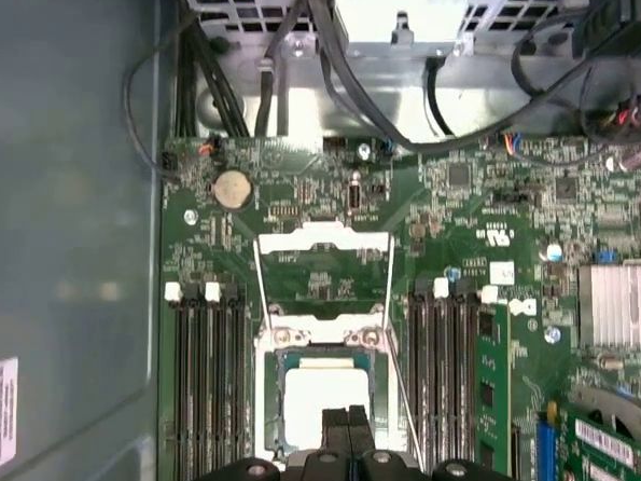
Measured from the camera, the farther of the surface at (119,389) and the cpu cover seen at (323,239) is the cpu cover seen at (323,239).
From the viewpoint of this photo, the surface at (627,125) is 22.3 centimetres away.
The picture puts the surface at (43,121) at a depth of 14.2 centimetres.
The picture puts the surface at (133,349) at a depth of 20.4 centimetres.
